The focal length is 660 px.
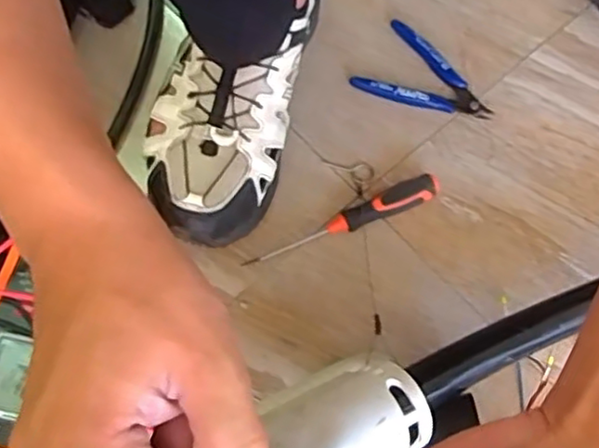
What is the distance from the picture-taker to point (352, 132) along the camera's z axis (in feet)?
1.891

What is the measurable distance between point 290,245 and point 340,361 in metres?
0.108

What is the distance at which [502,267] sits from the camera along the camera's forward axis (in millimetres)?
520

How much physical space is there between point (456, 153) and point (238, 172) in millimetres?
194

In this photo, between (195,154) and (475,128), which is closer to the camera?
(195,154)

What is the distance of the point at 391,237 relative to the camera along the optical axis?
1.748 feet

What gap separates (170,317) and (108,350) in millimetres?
22

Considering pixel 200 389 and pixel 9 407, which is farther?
pixel 9 407

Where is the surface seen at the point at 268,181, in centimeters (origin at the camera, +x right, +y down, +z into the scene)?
(-2.3, -3.3, 52.1)

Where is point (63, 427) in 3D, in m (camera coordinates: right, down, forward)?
(-0.072, 0.063, 0.202)

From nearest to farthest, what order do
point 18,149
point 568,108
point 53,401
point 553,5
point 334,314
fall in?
point 53,401
point 18,149
point 334,314
point 568,108
point 553,5

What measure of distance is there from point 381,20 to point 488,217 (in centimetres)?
21.5

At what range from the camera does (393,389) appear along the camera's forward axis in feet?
1.187

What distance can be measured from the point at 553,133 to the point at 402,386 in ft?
1.026

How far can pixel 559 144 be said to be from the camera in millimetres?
567

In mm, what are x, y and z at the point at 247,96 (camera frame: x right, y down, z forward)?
(-38, -94, 500)

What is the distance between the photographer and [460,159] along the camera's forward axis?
0.565 metres

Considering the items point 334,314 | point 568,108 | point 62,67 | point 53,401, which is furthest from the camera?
point 568,108

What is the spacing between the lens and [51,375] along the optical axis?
0.211 m

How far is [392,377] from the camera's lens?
368 mm

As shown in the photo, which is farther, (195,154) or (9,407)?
(195,154)

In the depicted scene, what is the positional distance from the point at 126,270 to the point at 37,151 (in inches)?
2.09

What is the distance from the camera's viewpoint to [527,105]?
57.9cm
